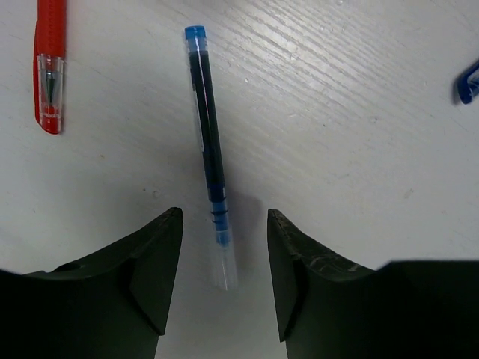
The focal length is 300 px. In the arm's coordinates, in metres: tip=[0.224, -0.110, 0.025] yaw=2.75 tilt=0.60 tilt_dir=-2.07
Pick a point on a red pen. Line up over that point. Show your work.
Red pen: at (50, 30)
Going straight down, the gripper lands at: (222, 207)
Error right in the image ≈ -0.077 m
Error up in the image ≈ 0.086 m
Image right, in the arm's axes = (cos(yaw), sin(yaw)) = (cos(2.75), sin(2.75)) = (-0.924, 0.382)
Image up, in the arm's axes = (-sin(yaw), cos(yaw)) = (-0.382, -0.924)
Move = error right × image right + error up × image up = -0.077 × (-0.924, 0.382) + 0.086 × (-0.382, -0.924) = (0.038, -0.109) m
Target = tip + move = (0.224, -0.110) + (0.038, -0.109) = (0.262, -0.219) m
Distance to move = √(0.038² + (-0.109)²) = 0.115 m
Lined up to begin with (within 0.02 m)? 0.115 ≥ 0.02, so no
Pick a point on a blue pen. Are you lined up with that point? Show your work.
Blue pen: at (469, 90)
Going straight down, the gripper lands at: (222, 207)
Error right in the image ≈ 0.123 m
Error up in the image ≈ 0.062 m
Image right, in the arm's axes = (cos(yaw), sin(yaw)) = (cos(2.75), sin(2.75)) = (-0.924, 0.382)
Image up, in the arm's axes = (-sin(yaw), cos(yaw)) = (-0.382, -0.924)
Move = error right × image right + error up × image up = 0.123 × (-0.924, 0.382) + 0.062 × (-0.382, -0.924) = (-0.137, -0.010) m
Target = tip + move = (0.224, -0.110) + (-0.137, -0.010) = (0.087, -0.120) m
Distance to move = √((-0.137)² + (-0.010)²) = 0.137 m
Lined up (within 0.02 m)? 0.137 ≥ 0.02, so no
